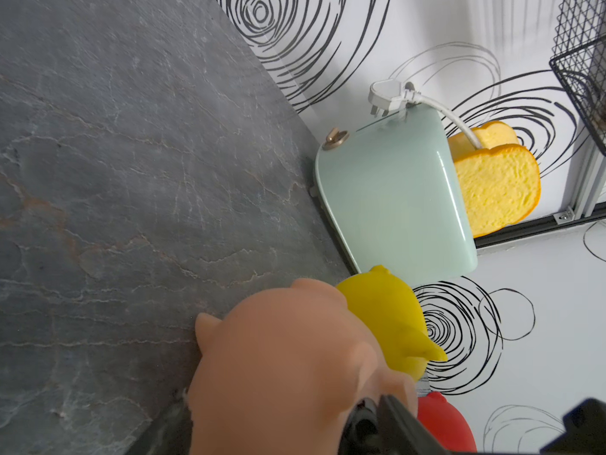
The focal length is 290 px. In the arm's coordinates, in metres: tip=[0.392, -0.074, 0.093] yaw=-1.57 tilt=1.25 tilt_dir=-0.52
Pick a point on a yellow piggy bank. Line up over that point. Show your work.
Yellow piggy bank: pixel (386, 314)
Where the gripper would land: (129, 405)
Offset right in the image ≈ 0.184 m
Offset up in the image ≈ 0.070 m
Image right, in the arm's axes = (cos(yaw), sin(yaw)) = (cos(-1.57), sin(-1.57)) = (0.001, -1.000)
Image up, in the arm's axes = (-sin(yaw), cos(yaw)) = (1.000, 0.001)
Move = offset right × image right + offset up × image up = 0.184 × (0.001, -1.000) + 0.070 × (1.000, 0.001) = (0.070, -0.184) m
Goal = tip + move = (0.392, -0.074) + (0.070, -0.184) = (0.462, -0.258) m
Length of the move = √(0.070² + (-0.184)²) = 0.197 m
Lined up before moving (within 0.02 m)? 0.197 ≥ 0.02, so no
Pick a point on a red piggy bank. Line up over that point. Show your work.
Red piggy bank: pixel (444, 421)
Where the gripper would land: (129, 405)
Offset right in the image ≈ 0.376 m
Offset up in the image ≈ -0.017 m
Image right, in the arm's axes = (cos(yaw), sin(yaw)) = (cos(-1.57), sin(-1.57)) = (0.001, -1.000)
Image up, in the arm's axes = (-sin(yaw), cos(yaw)) = (1.000, 0.001)
Move = offset right × image right + offset up × image up = 0.376 × (0.001, -1.000) + (-0.017) × (1.000, 0.001) = (-0.017, -0.376) m
Goal = tip + move = (0.392, -0.074) + (-0.017, -0.376) = (0.375, -0.450) m
Length of the move = √((-0.017)² + (-0.376)²) = 0.376 m
Lined up before moving (within 0.02 m)? 0.376 ≥ 0.02, so no
